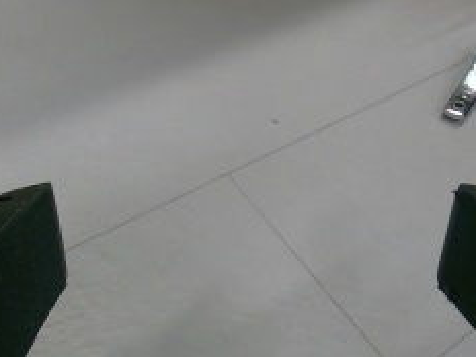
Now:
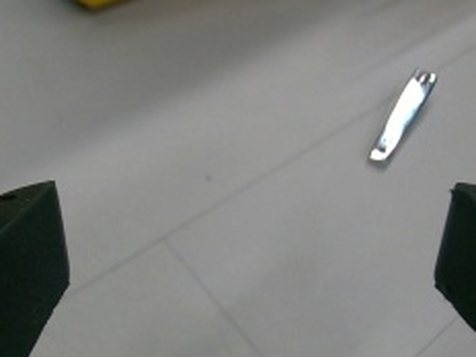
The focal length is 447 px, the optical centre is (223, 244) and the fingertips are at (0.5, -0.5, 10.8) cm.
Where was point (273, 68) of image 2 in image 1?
[341, 24]
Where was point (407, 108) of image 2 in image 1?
out of view
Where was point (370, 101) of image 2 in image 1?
[444, 60]
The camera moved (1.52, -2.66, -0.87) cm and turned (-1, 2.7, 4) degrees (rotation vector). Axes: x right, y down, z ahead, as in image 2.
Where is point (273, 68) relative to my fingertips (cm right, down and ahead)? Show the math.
Match in image 1: (341, 24)
Lens distortion: small
With the camera's turn undone = (341, 24) rotated by (1, -2.7, -4) degrees = (304, 10)
Shift in y = 10 - 68 = -58 px
Pixels from centre = 10 - 244 = -234 px
Depth = (focal length * move down - pixels from centre * move ahead) / shift = (447 * (-2.66) - (-234) * (-0.87)) / (-58) = (-1189.02 - 203.58) / (-58) = -1392.6 / (-58) = 24.0 cm
Right of the camera = (x - centre x) * depth / focal length = (273 - 223) * 24.0 / 447 = 2.7 cm
Down from the camera = (y - centre y) * depth / focal length = (68 - 244) * 24.0 / 447 = -9.4 cm
From the fingertips = (right, down, depth) - fingertips = (2.7, -9.4, 24.0) - (0.5, -0.5, 10.8) = (2.2, -8.9, 13.2) cm
Would the fingertips close on that exact spot? no
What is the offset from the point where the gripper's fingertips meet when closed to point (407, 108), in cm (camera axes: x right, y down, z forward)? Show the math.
Match in image 1: out of view, so can't triangulate
Depth ~ 21.2 cm
Right of the camera = (x - centre x) * depth / focal length = (407 - 223) * 21.2 / 447 = 8.7 cm
Down from the camera = (y - centre y) * depth / focal length = (108 - 244) * 21.2 / 447 = -6.5 cm
From the fingertips = (right, down, depth) - fingertips = (8.7, -6.5, 21.2) - (0.5, -0.5, 10.8) = (8.2, -6.0, 10.4) cm
Would the fingertips close on that exact spot? no
